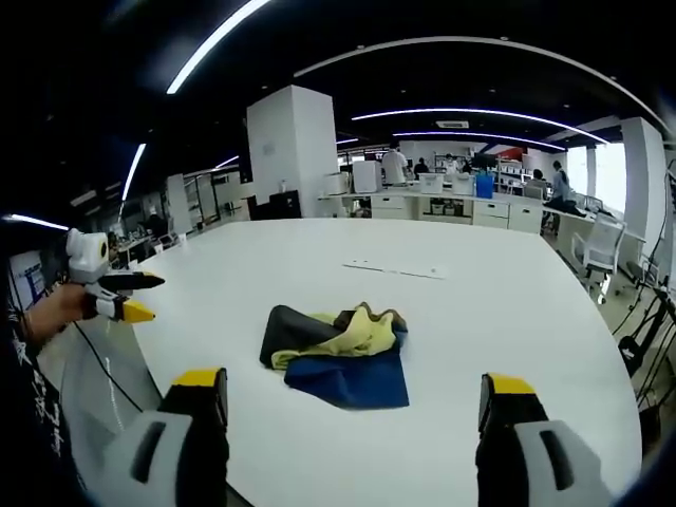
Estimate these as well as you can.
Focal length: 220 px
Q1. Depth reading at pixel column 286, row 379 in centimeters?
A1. 28.3cm

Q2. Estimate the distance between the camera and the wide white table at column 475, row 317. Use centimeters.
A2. 36.8cm

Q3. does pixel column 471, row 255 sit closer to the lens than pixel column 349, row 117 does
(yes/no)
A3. yes

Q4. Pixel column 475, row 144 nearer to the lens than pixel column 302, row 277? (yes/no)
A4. no

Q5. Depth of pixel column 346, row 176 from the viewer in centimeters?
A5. 263.7cm

